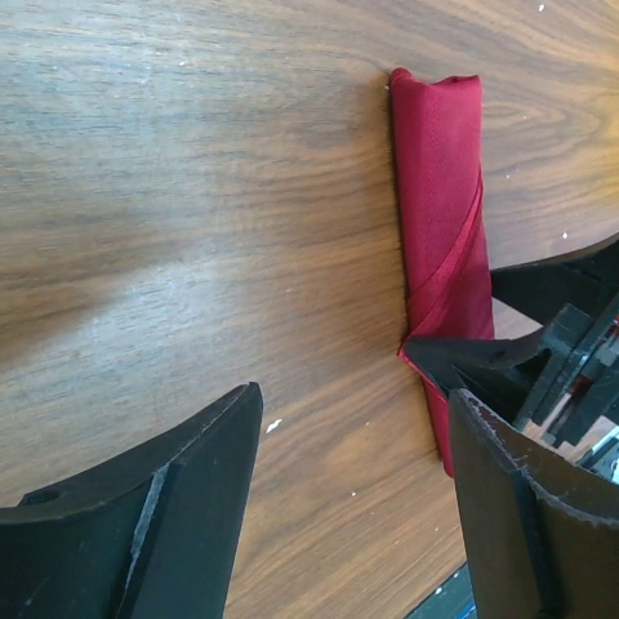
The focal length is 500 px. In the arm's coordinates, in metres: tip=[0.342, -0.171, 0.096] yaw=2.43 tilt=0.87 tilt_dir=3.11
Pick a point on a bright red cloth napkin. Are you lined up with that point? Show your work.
Bright red cloth napkin: pixel (437, 116)
Where the gripper would land, going straight down: (219, 321)
Gap right in the image ≈ 0.100 m
Gap up in the image ≈ 0.081 m
Image right, in the arm's axes = (cos(yaw), sin(yaw)) = (cos(2.43), sin(2.43)) = (-0.757, 0.653)
Image up, in the arm's axes = (-sin(yaw), cos(yaw)) = (-0.653, -0.757)
Move = gap right · image right + gap up · image up = 0.100 · (-0.757, 0.653) + 0.081 · (-0.653, -0.757) = (-0.129, 0.004) m
Goal = tip + move = (0.342, -0.171) + (-0.129, 0.004) = (0.213, -0.167) m
Distance to move = √((-0.129)² + 0.004²) = 0.129 m
Lined up (within 0.02 m)? 0.129 ≥ 0.02, so no
